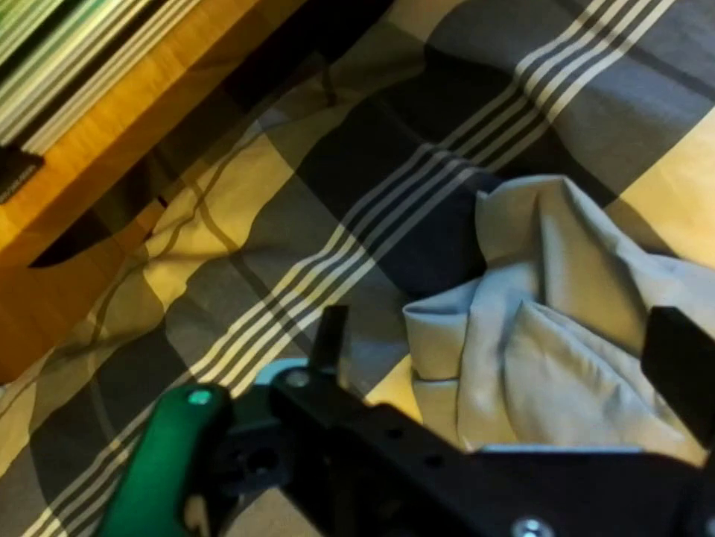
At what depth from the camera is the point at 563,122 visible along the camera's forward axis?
0.316 metres

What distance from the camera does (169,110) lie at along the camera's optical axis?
1.044 ft

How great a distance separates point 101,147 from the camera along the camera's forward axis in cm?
31.1

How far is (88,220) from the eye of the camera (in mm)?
375

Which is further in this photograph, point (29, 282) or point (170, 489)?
point (29, 282)

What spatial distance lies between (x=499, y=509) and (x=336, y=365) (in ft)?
0.202

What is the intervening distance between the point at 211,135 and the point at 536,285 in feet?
0.793

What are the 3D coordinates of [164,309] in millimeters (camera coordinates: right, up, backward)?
(-147, -31, -428)

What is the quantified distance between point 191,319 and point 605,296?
0.275 m

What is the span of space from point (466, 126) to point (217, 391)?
28.2 centimetres

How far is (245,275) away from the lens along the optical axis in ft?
1.267

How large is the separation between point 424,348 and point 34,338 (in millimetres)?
1115

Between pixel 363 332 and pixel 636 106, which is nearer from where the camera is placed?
pixel 636 106

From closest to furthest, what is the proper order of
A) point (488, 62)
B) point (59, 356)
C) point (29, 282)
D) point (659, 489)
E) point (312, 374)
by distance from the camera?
point (659, 489) → point (312, 374) → point (488, 62) → point (59, 356) → point (29, 282)

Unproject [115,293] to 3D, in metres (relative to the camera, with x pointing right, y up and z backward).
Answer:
(-0.205, -0.021, -0.479)

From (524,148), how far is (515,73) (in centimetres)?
4.6

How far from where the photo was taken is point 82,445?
41.4 cm

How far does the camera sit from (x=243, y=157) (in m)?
0.435

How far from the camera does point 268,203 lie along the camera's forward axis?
0.395m

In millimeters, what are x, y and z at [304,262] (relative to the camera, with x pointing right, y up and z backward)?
(-35, 4, -367)

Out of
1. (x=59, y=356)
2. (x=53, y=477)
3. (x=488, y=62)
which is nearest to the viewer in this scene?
(x=488, y=62)

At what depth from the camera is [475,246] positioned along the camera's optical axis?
333mm

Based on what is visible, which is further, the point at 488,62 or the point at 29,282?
the point at 29,282
